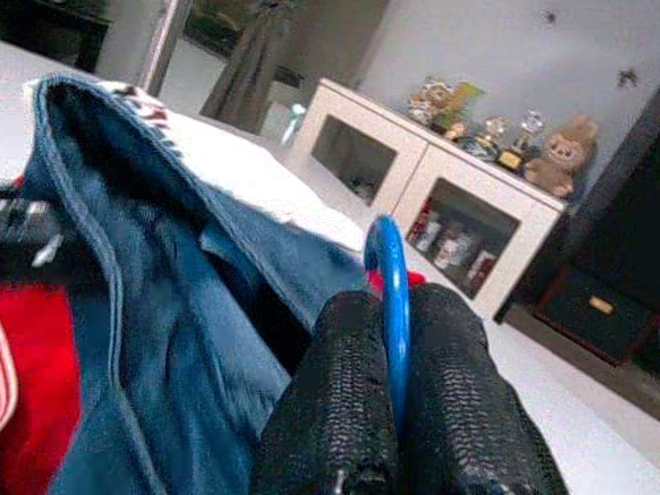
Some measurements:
What's the range from the camera to the spot at pixel (123, 277)?
A) 32.5 centimeters B) 71.4 centimeters C) 14.8 centimeters
=> C
depth check: the spot at pixel (119, 283) vs the spot at pixel (413, 184), which is farther
A) the spot at pixel (413, 184) B) the spot at pixel (119, 283)
=> A
distance camera the spot at pixel (57, 263)
A) 16.4 centimeters B) 9.3 centimeters C) 5.2 centimeters
=> A
Which is closer: the spot at pixel (301, 400), the spot at pixel (457, 177)?
A) the spot at pixel (301, 400) B) the spot at pixel (457, 177)
=> A
